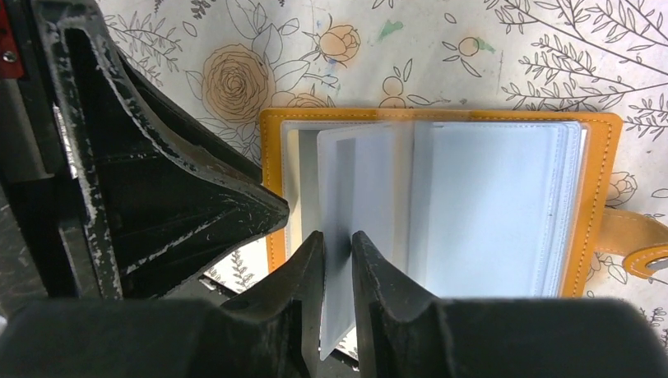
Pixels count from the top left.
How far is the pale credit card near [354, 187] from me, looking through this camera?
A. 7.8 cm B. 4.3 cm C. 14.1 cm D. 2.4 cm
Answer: C
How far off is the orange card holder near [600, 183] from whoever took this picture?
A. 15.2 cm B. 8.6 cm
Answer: A
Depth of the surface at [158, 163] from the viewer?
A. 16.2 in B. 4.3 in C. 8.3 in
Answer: B
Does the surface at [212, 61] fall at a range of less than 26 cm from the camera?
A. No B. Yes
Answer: B
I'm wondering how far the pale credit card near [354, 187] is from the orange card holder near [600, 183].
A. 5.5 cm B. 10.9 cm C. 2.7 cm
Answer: B
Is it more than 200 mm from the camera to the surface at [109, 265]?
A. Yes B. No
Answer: B
